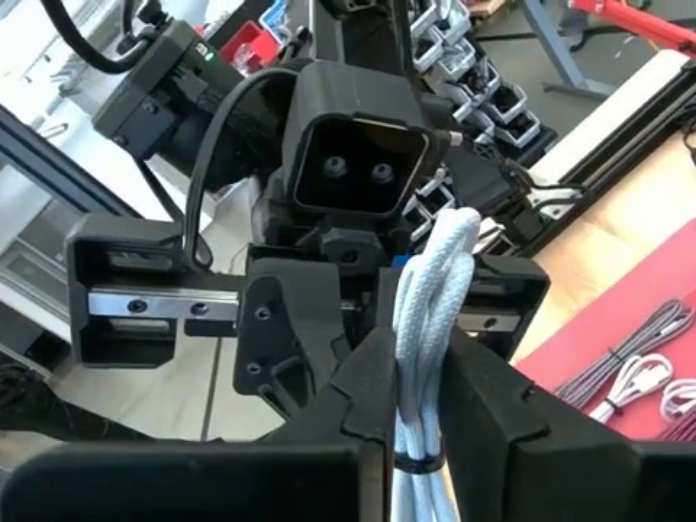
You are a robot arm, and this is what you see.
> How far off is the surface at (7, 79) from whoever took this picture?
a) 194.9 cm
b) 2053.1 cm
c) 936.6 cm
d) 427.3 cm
d
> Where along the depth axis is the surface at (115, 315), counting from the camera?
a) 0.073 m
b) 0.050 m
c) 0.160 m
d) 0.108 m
c
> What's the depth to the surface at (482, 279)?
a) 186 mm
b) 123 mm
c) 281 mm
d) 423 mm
a
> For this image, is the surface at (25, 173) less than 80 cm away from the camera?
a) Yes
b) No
a
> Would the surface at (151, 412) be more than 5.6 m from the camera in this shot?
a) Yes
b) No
b
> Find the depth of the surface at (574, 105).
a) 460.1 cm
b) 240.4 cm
b
